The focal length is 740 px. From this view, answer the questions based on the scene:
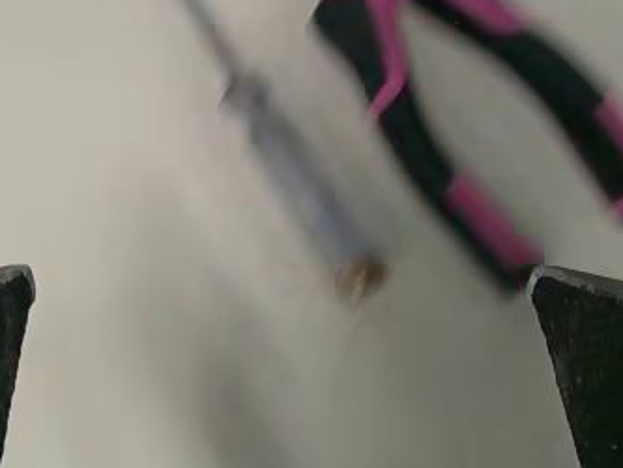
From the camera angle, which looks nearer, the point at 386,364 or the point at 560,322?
the point at 560,322

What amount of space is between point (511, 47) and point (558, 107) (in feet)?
0.07

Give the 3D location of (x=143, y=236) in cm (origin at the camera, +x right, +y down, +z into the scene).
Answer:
(-4.4, 0.1, 18.8)

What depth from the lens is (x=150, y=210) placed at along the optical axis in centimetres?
19.1

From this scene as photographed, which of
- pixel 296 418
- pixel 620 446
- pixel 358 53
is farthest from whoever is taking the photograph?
pixel 358 53

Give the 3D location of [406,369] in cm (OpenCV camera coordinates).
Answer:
(2.2, 3.2, 17.7)

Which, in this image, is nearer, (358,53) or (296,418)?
(296,418)

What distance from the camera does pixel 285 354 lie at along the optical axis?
0.585 ft

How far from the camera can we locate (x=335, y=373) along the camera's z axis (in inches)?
6.96

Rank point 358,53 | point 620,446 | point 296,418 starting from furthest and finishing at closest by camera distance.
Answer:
1. point 358,53
2. point 296,418
3. point 620,446

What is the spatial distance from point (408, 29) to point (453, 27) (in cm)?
1.2

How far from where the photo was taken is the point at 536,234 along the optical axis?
7.37 inches

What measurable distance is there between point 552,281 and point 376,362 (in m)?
0.08

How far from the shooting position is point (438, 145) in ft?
0.63

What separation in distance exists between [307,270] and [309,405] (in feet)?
0.11

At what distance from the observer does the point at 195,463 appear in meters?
0.17

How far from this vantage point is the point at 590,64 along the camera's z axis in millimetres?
206

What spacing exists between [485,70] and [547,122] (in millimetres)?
22

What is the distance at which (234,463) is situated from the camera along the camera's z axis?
0.17 m

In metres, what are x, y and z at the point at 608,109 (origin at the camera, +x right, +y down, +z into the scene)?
(0.070, -0.030, 0.184)

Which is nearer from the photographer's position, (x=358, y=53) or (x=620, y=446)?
(x=620, y=446)

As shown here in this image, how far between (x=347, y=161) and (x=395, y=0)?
0.158 feet

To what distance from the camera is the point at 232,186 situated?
0.19 m
